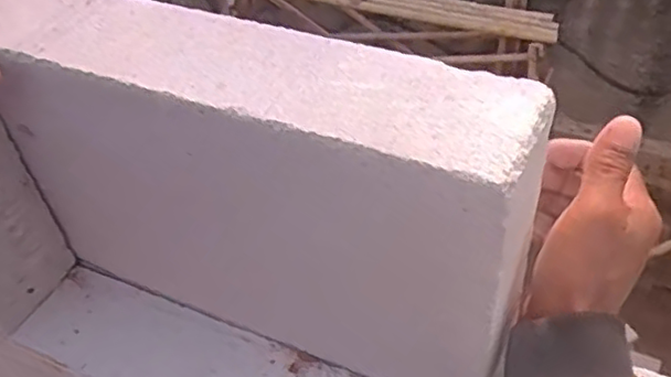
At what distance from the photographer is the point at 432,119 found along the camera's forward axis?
309mm

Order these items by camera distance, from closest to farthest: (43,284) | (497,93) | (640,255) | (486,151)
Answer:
(486,151) < (497,93) < (640,255) < (43,284)

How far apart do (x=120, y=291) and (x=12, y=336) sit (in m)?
0.084

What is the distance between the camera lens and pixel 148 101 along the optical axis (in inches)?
13.80

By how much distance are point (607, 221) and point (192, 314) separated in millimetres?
291

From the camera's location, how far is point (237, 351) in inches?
18.00

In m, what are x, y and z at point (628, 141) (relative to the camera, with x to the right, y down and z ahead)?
(0.158, -0.025, 0.372)

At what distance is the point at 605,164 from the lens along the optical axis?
36.5 cm

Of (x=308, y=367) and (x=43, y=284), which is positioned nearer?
(x=308, y=367)

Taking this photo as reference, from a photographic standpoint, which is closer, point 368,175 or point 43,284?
point 368,175

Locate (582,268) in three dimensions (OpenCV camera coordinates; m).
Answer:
(0.125, 0.041, 0.346)

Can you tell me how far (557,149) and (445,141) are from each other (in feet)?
0.505

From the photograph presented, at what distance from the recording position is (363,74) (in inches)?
13.33

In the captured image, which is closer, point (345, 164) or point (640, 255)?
point (345, 164)

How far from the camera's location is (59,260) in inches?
20.18

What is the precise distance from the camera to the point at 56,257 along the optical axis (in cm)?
51.1

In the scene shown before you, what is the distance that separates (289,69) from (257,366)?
0.205 meters

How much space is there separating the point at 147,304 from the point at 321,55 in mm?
248

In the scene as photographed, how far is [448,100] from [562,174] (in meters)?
0.142

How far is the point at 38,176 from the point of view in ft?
1.538

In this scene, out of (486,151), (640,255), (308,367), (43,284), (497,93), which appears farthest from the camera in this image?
(43,284)

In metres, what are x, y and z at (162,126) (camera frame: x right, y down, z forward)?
(-0.091, -0.033, 0.364)

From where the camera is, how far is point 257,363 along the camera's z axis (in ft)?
1.475
